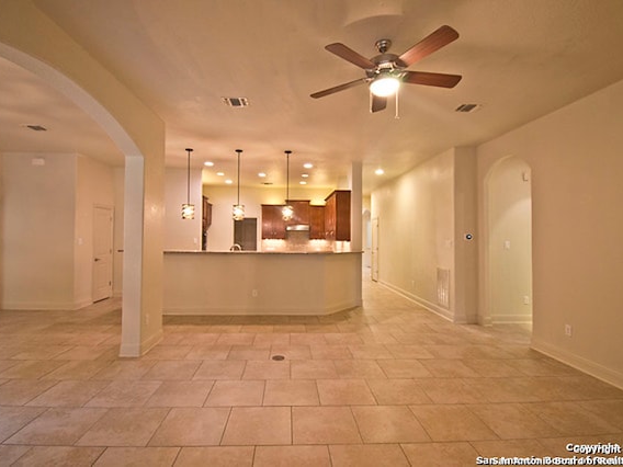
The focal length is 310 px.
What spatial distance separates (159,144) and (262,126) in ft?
4.57

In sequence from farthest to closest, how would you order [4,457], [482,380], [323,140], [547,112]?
[323,140] → [547,112] → [482,380] → [4,457]

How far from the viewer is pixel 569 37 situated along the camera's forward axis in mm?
2466

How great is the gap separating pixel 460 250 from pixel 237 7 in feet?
16.0

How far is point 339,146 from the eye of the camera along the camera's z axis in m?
5.37

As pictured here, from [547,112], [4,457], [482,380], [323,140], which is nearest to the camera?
[4,457]

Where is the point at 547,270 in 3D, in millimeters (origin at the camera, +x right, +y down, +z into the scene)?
(2943, 458, 4035)

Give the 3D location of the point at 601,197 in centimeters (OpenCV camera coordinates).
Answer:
(299, -37, 336)

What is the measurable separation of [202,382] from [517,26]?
3.99 m

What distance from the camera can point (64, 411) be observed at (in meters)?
2.49

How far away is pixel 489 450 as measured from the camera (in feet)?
7.19

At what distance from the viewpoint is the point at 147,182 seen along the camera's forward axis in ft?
12.4

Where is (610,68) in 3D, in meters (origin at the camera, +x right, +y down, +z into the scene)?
(2.69, -1.49, 2.93)

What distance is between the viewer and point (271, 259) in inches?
228

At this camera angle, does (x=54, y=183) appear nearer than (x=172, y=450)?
No

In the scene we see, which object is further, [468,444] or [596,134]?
[596,134]

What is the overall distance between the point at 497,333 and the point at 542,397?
6.71ft

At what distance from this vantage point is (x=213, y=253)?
18.5 feet

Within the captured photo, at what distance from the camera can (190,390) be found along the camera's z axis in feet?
9.43

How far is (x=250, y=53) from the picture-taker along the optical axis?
2622mm

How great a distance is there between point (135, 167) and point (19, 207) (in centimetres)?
397

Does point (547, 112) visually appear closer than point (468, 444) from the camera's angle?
No

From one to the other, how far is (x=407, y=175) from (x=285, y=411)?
20.4 ft
